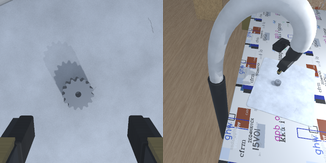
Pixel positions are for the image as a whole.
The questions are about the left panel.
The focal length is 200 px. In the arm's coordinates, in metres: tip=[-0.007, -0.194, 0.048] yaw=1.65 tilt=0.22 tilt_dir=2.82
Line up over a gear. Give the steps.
Gear: at (79, 97)
Where the gripper would land: (72, 95)
Error right in the picture ≈ 0.007 m
Error up in the picture ≈ -0.002 m
Picture right, in the arm's axes = (cos(yaw), sin(yaw)) = (cos(1.65), sin(1.65)) = (-0.079, 0.997)
Picture up, in the arm's axes = (-sin(yaw), cos(yaw)) = (-0.997, -0.079)
Move = error right × picture right + error up × picture up = 0.007 × (-0.079, 0.997) + (-0.002) × (-0.997, -0.079) = (0.001, 0.007) m
New position = tip + move = (-0.007, -0.194) + (0.001, 0.007) = (-0.006, -0.187) m
Length of the move = √(0.001² + 0.007²) = 0.007 m
Lined up before the move (within 0.02 m)? 0.007 < 0.02, so yes
